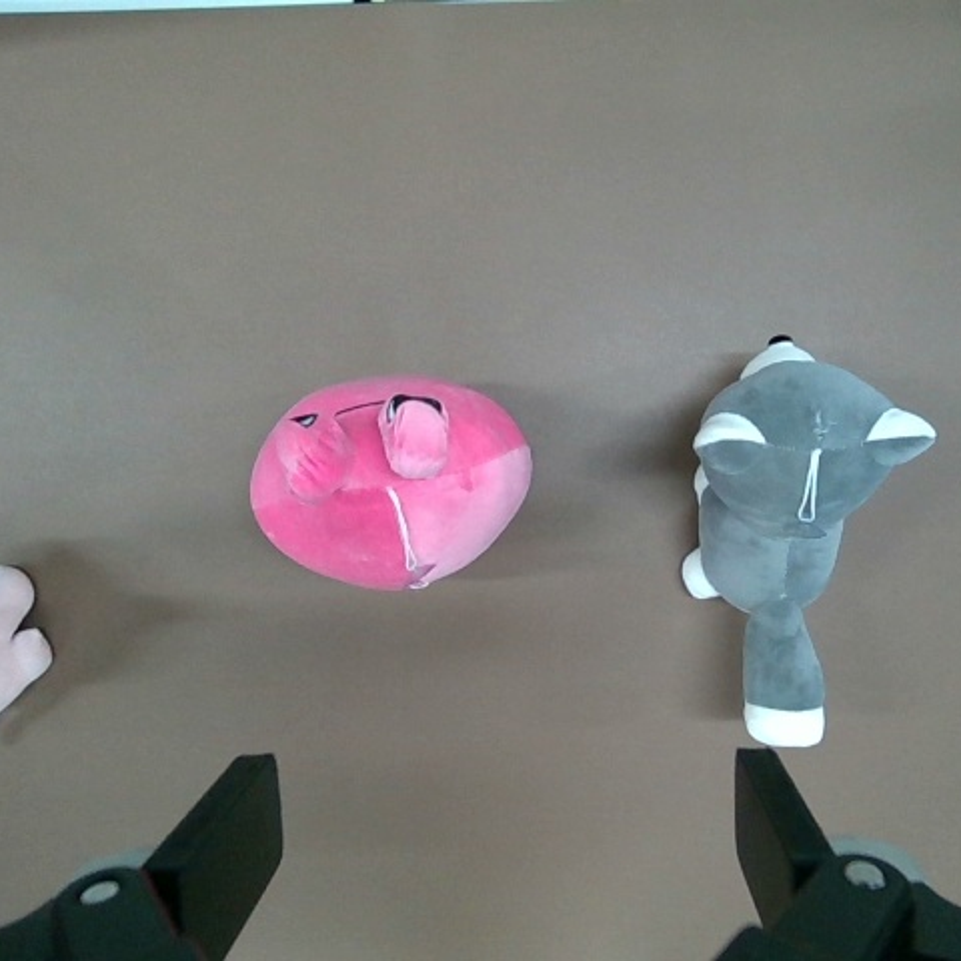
The lateral move that lines the hand up with the pink toy at pixel column 397, row 491 is eight centimetres left.
The forward offset of the pink toy at pixel column 397, row 491 from the gripper's fingertips along the tool axis is thirty-one centimetres.
